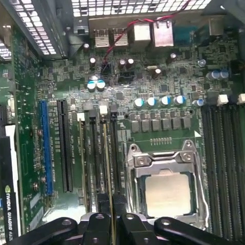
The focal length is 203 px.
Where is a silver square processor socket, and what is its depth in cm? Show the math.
Position in the image: (168, 191)
Edges: (145, 194), (190, 192)
Size in the image = sqrt((190 - 145)^2 + (194 - 192)^2) = 45 px
Actual size ≈ 4.3 cm
Distance from the camera = focal length * actual size / size in the image = 203 * 4.3 / 45 = 19.4 cm
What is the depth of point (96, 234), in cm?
8.9
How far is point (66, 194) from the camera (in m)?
0.200
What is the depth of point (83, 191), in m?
0.195
